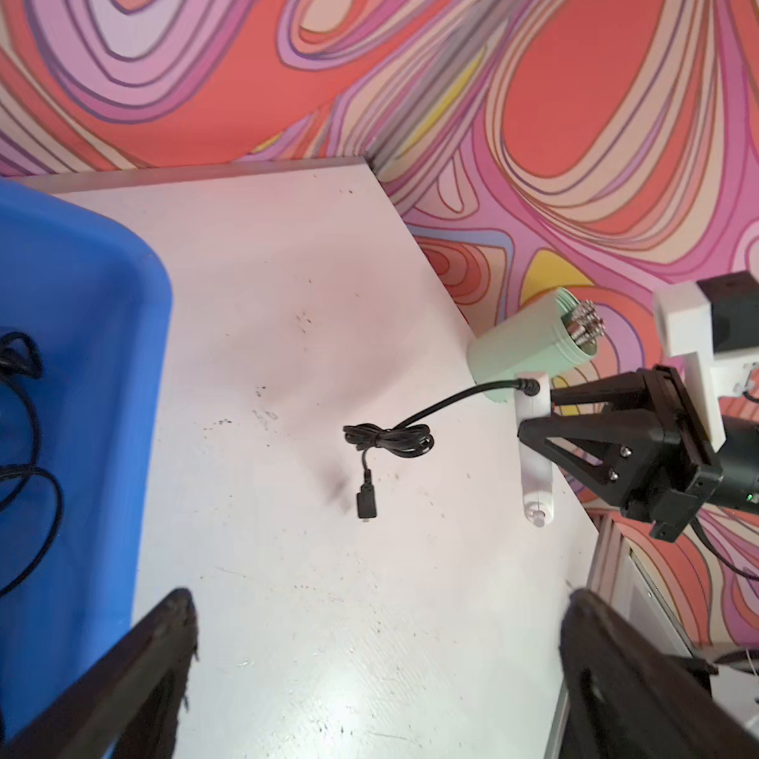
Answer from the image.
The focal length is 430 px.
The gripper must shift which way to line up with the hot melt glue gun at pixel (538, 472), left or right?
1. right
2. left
1
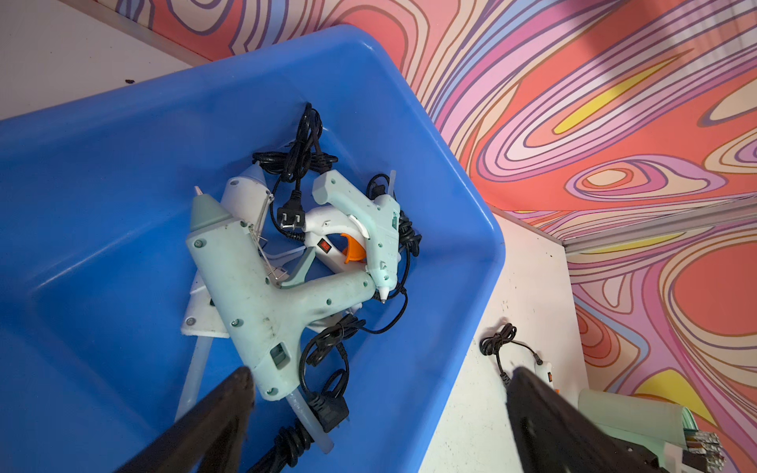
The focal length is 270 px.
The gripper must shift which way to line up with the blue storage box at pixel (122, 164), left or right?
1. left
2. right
1
